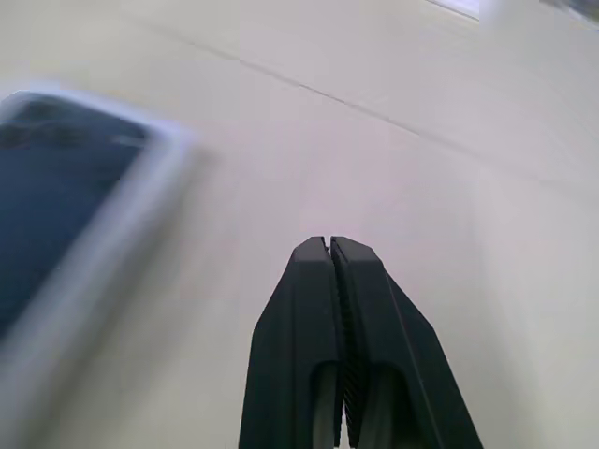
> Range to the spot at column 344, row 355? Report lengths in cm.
6.2 cm
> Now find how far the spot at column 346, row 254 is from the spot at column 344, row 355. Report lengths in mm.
23 mm
